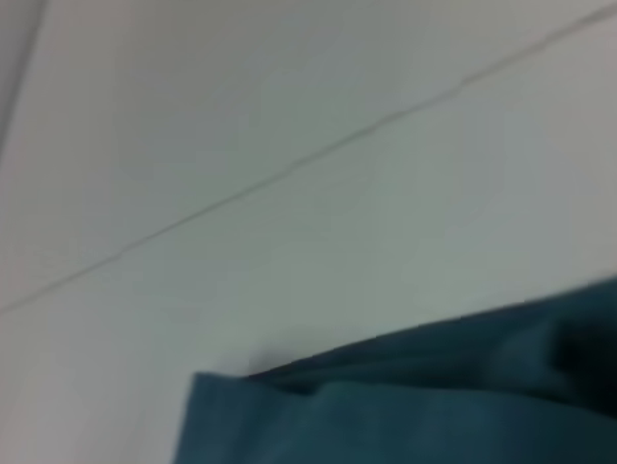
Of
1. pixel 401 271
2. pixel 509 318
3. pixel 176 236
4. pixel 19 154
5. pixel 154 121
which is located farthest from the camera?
pixel 19 154

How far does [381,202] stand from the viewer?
1.324 feet

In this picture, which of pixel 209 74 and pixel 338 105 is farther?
pixel 209 74

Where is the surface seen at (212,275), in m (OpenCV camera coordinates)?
(-0.060, 0.027, 0.500)

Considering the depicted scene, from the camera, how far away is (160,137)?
644 millimetres

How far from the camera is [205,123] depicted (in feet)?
1.942

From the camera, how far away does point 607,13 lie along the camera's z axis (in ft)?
1.132

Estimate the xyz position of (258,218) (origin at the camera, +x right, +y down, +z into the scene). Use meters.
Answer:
(-0.030, -0.008, 0.486)

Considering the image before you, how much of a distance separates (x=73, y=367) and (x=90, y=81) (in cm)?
34.7

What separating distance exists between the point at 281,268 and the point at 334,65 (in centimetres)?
13.2

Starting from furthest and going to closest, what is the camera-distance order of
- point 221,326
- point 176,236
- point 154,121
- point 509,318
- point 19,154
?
point 19,154 > point 154,121 > point 176,236 > point 221,326 > point 509,318

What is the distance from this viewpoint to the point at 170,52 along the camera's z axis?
69.9cm

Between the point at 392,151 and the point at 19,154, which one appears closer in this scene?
the point at 392,151

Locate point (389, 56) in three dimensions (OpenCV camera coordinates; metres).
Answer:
(0.045, -0.097, 0.450)

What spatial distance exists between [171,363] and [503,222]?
24.4 centimetres

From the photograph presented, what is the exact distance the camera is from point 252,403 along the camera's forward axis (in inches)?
15.44

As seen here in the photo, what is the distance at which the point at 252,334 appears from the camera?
44.2cm

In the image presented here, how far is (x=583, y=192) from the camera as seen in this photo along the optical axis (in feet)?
1.030

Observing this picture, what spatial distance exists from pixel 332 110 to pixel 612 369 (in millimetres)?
255

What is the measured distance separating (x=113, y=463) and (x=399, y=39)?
0.309 metres

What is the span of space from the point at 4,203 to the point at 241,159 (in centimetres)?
45.4

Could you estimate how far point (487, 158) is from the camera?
36.0cm

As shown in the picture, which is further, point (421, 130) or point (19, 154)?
point (19, 154)
